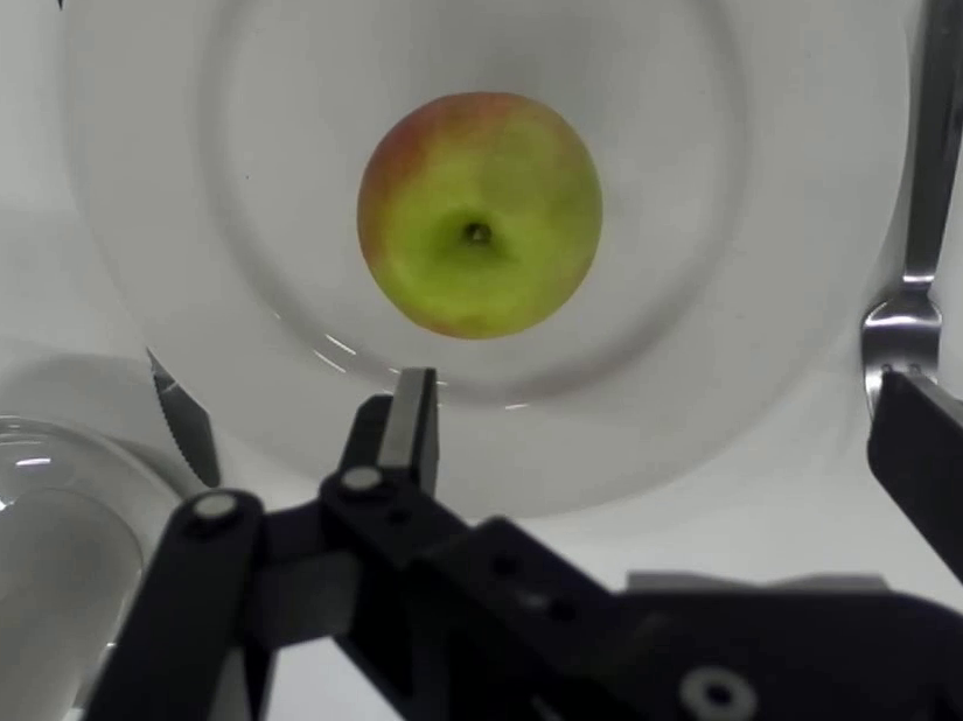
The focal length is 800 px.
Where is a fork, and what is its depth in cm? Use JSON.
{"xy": [902, 322], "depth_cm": 26.7}
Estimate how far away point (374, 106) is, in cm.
26.4
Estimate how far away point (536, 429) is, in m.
0.29
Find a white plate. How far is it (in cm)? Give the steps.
Position in the image: (285, 11)
Edges: (79, 198), (893, 198)
Apparent size = 893 - 79 = 814 px
Actual size ≈ 26.1 cm
Distance from the camera = focal length × actual size / apparent size = 800 × 26.1 / 814 = 25.7 cm
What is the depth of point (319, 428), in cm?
29.3
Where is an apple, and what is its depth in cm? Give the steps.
Position in the image: (482, 203)
Edges: (479, 92), (479, 338)
Apparent size = 338 - 92 = 246 px
Actual size ≈ 6.6 cm
Distance from the camera = focal length × actual size / apparent size = 800 × 6.6 / 246 = 21.5 cm
